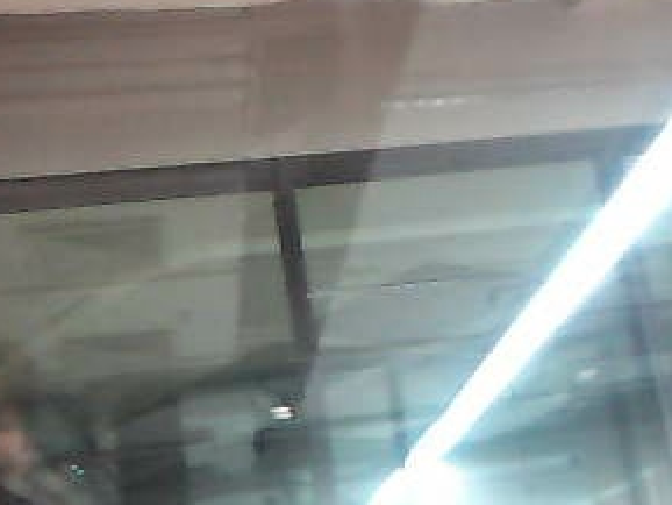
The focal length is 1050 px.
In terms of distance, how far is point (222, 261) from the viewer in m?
2.407

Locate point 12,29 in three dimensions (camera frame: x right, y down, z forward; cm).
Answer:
(-65.8, -45.1, 226.5)

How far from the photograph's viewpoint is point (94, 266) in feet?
7.871

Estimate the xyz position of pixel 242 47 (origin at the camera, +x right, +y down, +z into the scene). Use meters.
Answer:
(-0.202, -0.446, 2.393)

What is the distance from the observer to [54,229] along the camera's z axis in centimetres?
240.8

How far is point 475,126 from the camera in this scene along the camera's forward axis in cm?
243.1

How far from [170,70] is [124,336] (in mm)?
588

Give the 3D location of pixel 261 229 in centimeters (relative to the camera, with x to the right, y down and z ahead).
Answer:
(-16.8, -5.2, 242.9)

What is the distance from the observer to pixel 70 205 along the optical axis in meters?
2.418

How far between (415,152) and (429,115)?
9.7 centimetres

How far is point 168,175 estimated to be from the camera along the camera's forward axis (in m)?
2.430

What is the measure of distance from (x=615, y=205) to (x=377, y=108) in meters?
0.591

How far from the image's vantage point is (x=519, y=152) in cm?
248.4

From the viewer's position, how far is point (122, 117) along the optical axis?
2.371 m

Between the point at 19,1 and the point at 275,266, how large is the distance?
0.756 m

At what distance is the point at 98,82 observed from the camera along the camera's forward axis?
2.347 meters
